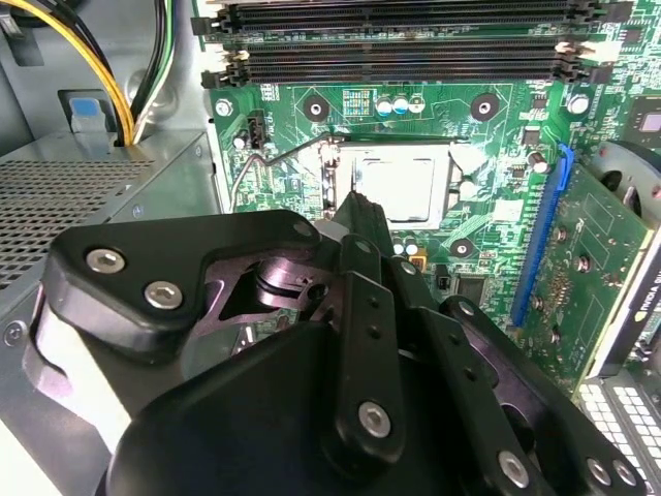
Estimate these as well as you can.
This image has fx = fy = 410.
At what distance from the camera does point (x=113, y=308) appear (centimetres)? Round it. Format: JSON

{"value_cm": 7}

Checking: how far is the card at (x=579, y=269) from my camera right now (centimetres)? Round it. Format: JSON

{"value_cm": 16}

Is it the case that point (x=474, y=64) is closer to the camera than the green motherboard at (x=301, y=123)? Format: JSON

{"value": true}

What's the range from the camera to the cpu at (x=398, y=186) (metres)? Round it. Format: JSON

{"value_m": 0.20}

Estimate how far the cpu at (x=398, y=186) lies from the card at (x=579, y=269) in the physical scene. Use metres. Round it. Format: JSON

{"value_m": 0.09}

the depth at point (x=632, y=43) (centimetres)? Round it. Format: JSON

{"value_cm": 16}

